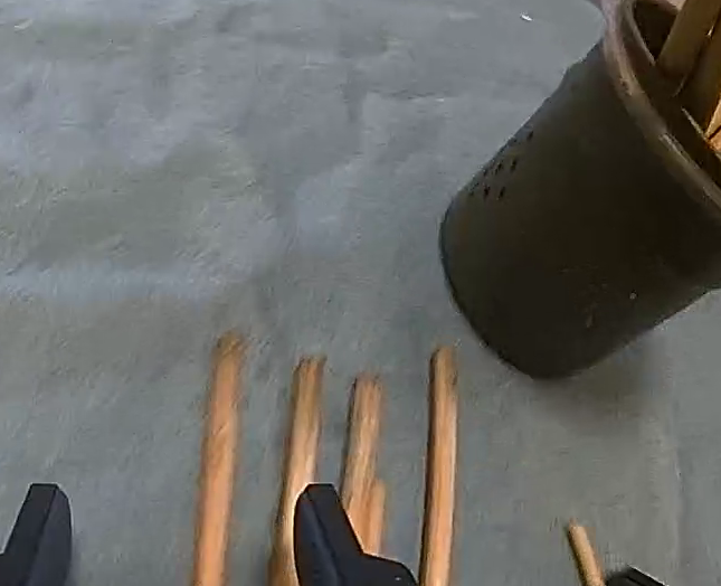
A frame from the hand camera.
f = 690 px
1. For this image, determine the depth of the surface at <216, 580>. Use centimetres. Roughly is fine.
Approx. 14 centimetres.
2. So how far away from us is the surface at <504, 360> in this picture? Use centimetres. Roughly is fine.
Approx. 22 centimetres.
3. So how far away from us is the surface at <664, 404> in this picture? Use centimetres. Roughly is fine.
Approx. 25 centimetres.
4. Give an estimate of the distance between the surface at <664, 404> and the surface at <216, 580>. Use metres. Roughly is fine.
Approx. 0.19 metres.
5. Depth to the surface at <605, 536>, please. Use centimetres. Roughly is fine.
Approx. 21 centimetres.
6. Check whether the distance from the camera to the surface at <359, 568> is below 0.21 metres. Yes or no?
Yes.
